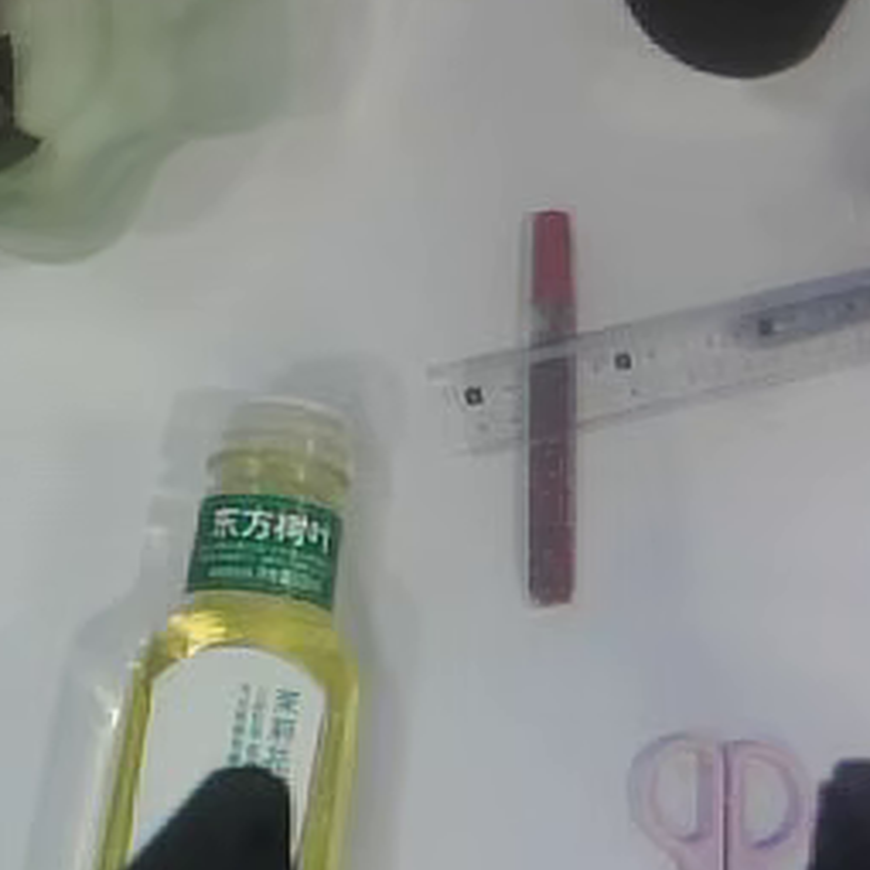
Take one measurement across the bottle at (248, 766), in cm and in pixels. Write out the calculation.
Physical size ≈ 5.9 cm
Endpoints: (120, 748), (349, 781)
Size in pixels = √((349 − 120)² + (781 − 748)²) = 231 px
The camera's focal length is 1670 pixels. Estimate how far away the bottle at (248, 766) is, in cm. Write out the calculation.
Depth = focal length × physical size / size in pixels = 1670 × 5.9 / 231 = 42.7 cm
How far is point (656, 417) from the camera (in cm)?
53.9
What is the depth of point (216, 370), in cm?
51.9
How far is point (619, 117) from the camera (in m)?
0.573
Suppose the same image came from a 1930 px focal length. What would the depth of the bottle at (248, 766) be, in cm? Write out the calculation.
Depth = focal length × physical size / size in pixels = 1930 × 5.9 / 231 = 49.3 cm
